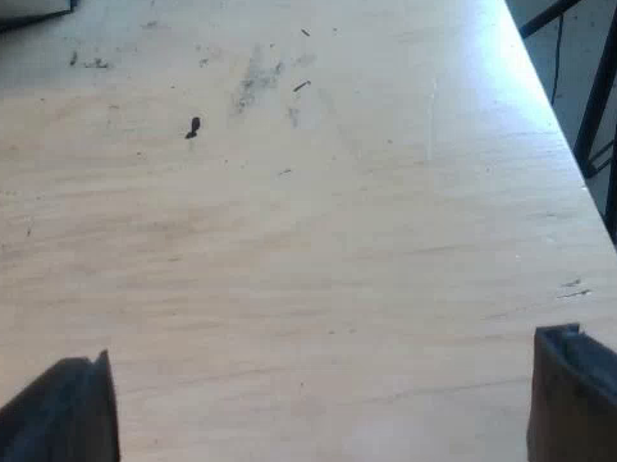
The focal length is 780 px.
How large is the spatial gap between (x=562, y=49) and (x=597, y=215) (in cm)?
118.6

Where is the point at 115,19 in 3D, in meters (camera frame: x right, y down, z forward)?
(-0.102, -0.113, 0.417)

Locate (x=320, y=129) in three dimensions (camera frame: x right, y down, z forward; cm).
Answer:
(0.6, -4.7, 36.0)

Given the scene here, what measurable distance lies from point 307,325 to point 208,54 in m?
0.164

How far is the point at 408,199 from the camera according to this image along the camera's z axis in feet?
1.093

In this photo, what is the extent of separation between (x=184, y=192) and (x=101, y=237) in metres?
0.041

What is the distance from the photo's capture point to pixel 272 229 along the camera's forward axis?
331 mm

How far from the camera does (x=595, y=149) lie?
119.1cm

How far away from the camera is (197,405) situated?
0.291m

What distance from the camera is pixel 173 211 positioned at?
0.342 metres

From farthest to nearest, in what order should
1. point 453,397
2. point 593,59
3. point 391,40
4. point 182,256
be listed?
point 593,59 → point 391,40 → point 182,256 → point 453,397

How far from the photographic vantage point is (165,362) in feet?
0.989

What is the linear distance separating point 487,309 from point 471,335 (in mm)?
13

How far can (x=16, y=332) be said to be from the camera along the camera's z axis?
1.035 ft

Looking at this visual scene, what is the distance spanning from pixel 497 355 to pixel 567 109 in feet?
3.712

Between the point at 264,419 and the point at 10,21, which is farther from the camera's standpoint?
the point at 10,21

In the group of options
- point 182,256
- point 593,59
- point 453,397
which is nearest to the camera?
point 453,397

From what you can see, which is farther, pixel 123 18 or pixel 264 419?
pixel 123 18

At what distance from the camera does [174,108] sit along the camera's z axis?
37.7cm

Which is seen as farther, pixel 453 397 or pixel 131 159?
pixel 131 159

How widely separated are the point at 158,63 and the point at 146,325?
0.149m

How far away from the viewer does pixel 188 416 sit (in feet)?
0.946

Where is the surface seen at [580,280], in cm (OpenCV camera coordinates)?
(10.5, 1.9, 30.3)
